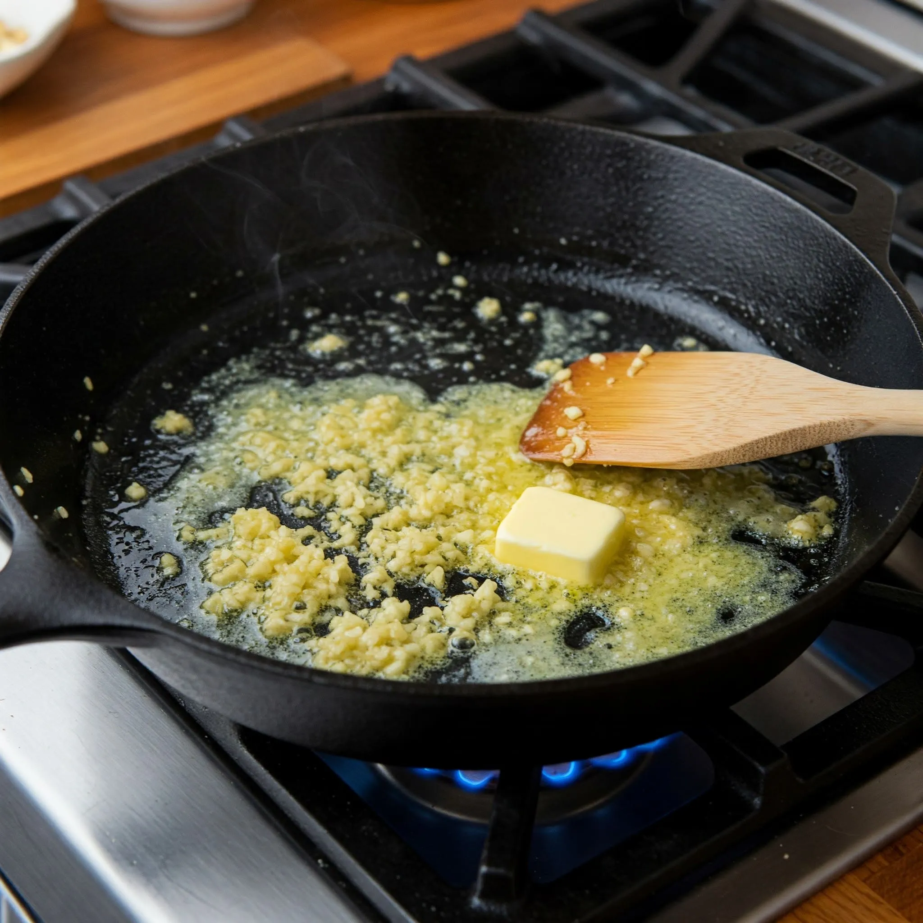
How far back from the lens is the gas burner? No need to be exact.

48 centimetres

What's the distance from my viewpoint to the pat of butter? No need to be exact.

51 centimetres

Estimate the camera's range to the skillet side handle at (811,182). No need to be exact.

59 centimetres

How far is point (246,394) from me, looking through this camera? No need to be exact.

59 centimetres

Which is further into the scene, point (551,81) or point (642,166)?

Point (551,81)

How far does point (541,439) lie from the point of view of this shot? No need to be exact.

56 centimetres

